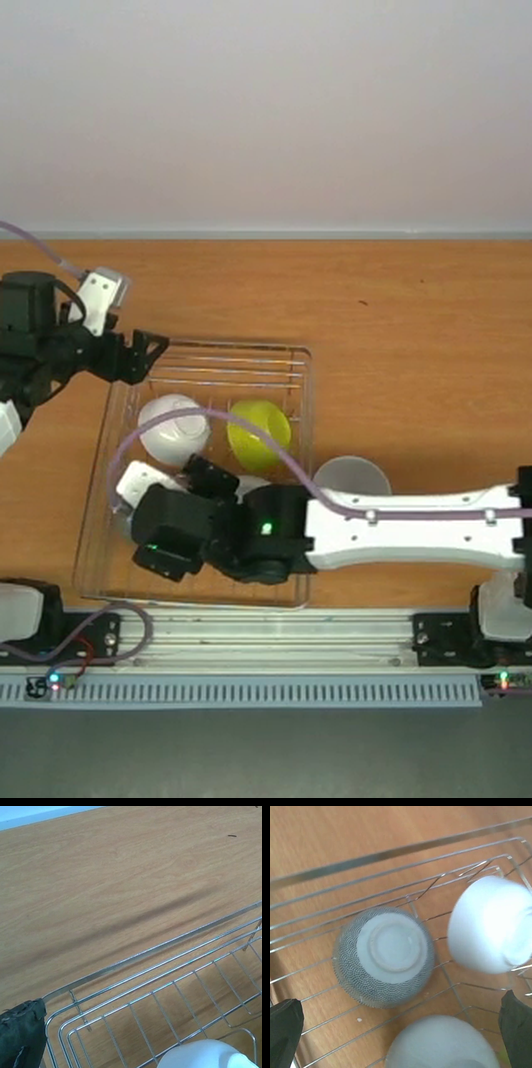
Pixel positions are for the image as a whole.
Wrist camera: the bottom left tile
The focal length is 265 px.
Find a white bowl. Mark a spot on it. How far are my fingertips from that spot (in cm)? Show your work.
Where the fingertips would meet: pixel (165, 1017), depth ≈ 9.5 cm
White bowl: pixel (210, 1064), depth ≈ 19.6 cm
Ahead = object depth - fingertip depth = 19.6 - 9.5 = 10.1 cm
Right of the fingertips ≈ 3.4 cm
Down from the fingertips ≈ 7.1 cm
Total distance = √(ahead² + right² + down²) = √(10.1² + 3.4² + 7.1²) = 12.8 cm
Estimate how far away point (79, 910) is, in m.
0.369
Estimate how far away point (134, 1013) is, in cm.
31.2
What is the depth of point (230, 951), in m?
0.378
